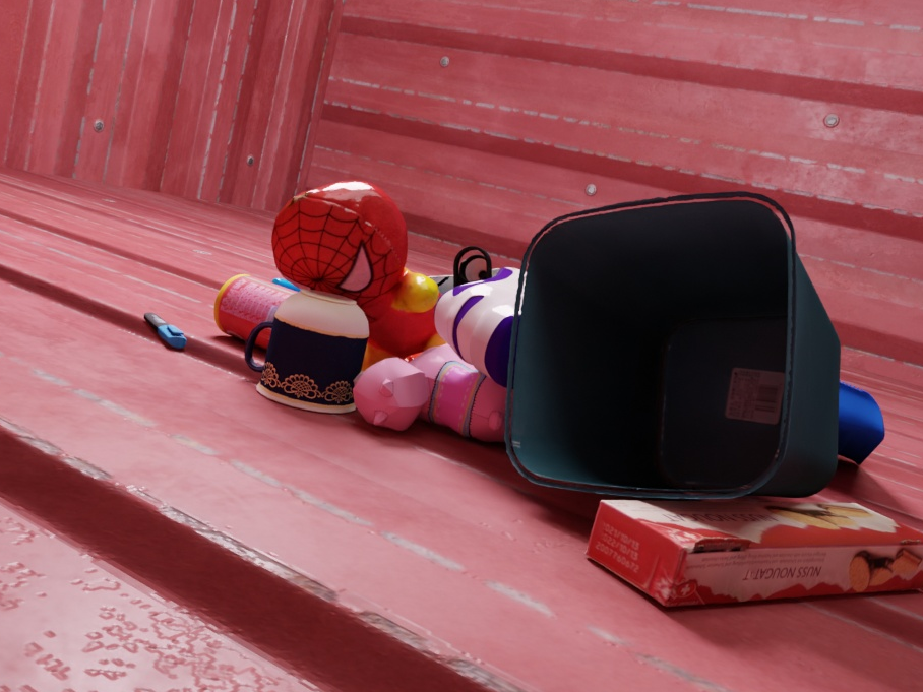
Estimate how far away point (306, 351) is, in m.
0.752
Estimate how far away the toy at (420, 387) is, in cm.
78.2
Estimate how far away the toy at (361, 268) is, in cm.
85.3
